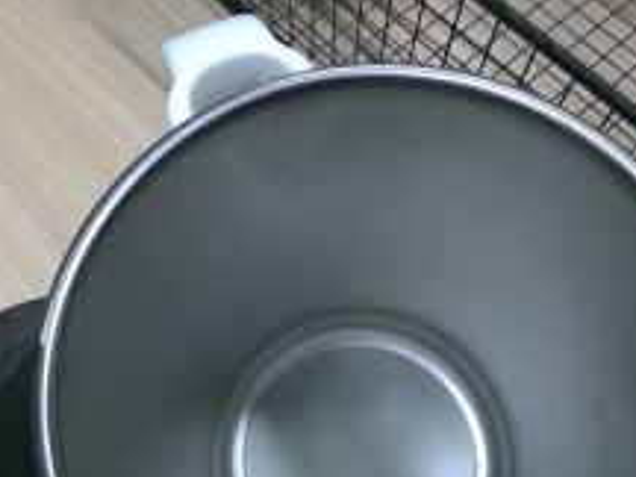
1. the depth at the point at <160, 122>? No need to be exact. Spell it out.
twenty-eight centimetres
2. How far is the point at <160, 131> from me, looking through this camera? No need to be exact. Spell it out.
twenty-eight centimetres
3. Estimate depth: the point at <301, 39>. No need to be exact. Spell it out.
thirty centimetres
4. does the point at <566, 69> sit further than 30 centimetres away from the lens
nope
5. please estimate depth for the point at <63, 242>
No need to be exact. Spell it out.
twenty-six centimetres
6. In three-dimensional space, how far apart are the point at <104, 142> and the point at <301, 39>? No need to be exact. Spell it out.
ten centimetres
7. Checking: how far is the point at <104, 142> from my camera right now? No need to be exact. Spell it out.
twenty-eight centimetres
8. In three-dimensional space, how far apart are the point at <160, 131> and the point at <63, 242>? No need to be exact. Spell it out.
six centimetres
